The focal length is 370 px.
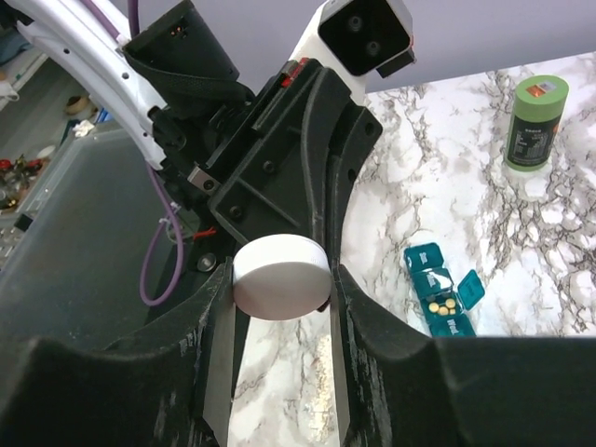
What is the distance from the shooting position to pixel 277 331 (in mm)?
442

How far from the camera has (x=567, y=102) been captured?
1.650ft

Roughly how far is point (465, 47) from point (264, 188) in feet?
1.846

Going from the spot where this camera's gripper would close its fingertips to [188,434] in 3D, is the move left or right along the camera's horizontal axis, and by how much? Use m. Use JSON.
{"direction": "left", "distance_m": 0.017}

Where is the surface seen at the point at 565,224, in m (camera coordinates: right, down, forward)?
(0.299, -0.001, 0.407)

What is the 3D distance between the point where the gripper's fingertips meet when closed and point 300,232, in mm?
25

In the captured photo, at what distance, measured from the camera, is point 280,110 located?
19.3 cm

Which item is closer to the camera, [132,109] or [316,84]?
[316,84]

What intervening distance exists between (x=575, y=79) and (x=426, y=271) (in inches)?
15.23

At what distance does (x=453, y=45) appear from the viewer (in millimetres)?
594

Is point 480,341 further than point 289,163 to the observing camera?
No

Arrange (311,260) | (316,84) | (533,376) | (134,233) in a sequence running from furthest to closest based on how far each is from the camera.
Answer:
(134,233) > (316,84) > (311,260) > (533,376)

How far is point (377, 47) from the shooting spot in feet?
0.683

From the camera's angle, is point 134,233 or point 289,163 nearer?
point 289,163

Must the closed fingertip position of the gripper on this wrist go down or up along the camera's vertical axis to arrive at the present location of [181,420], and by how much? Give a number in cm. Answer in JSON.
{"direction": "down", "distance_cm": 1.8}

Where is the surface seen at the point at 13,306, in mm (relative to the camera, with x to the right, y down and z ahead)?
(-488, 138, 614)

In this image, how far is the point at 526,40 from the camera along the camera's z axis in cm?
57.3

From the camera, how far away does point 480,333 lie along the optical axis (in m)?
0.371

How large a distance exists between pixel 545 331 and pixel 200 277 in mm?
420

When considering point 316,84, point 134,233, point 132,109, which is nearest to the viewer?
point 316,84

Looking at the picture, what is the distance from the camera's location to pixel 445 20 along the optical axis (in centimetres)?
56.6

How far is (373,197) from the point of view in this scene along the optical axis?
1.684 feet

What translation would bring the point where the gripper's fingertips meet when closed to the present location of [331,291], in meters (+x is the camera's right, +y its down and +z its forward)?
(0.018, 0.005, -0.013)

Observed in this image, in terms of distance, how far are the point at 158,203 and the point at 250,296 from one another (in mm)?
570

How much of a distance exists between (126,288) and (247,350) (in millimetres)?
240

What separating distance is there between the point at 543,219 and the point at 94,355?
0.485m

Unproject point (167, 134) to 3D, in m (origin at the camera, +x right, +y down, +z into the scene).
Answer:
(-0.114, -0.077, 0.311)
